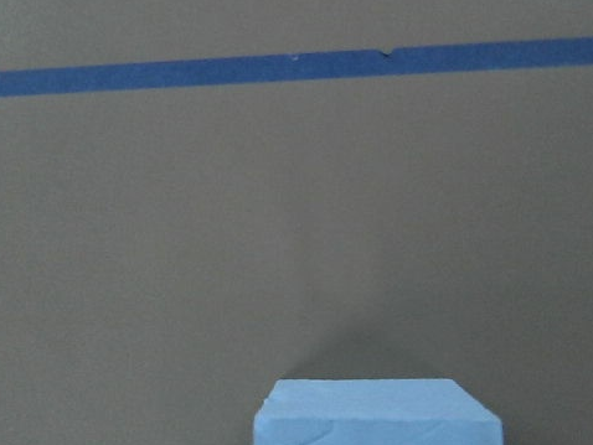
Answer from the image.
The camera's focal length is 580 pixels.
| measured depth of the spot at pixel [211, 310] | 20.2 centimeters |
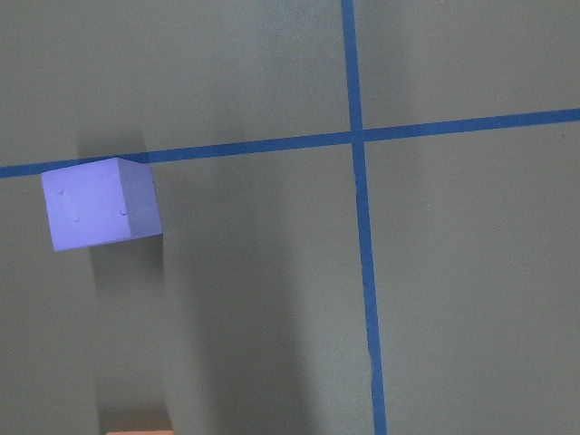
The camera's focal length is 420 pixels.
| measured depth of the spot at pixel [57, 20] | 37.6 centimeters |
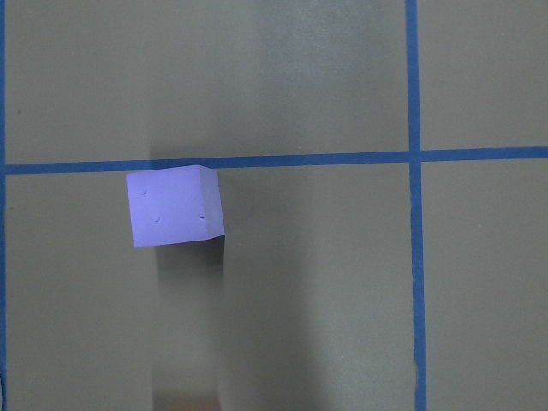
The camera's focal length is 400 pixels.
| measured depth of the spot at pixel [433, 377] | 35.5 centimeters |
